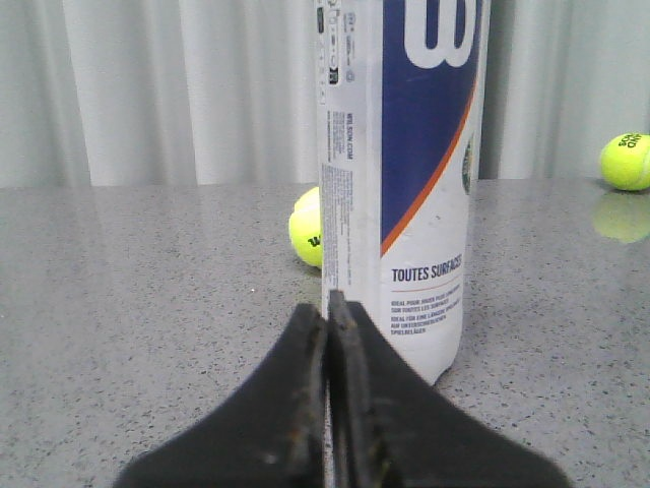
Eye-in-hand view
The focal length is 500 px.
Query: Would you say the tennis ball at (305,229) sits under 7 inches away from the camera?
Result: no
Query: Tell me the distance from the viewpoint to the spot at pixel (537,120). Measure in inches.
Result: Maybe 25.1 inches.
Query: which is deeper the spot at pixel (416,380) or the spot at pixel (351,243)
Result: The spot at pixel (351,243) is further away.
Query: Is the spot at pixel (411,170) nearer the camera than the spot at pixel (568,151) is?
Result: yes
